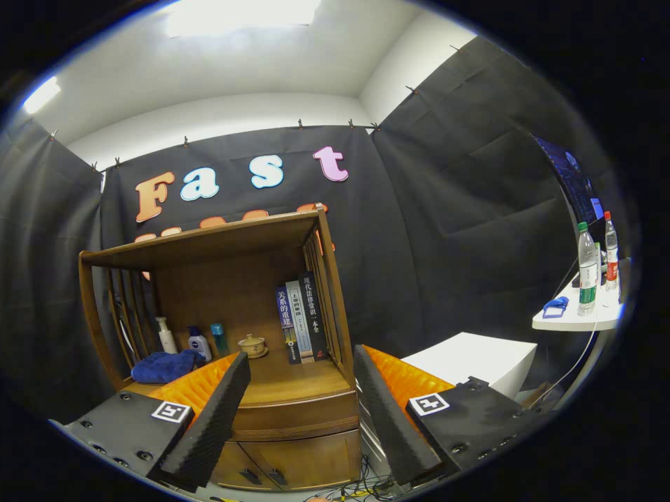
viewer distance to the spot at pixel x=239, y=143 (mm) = 1265
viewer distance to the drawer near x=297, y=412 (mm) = 334
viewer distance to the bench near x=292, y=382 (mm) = 431
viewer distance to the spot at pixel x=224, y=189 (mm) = 1170
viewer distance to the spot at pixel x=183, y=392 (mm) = 71
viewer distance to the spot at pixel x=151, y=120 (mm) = 1323
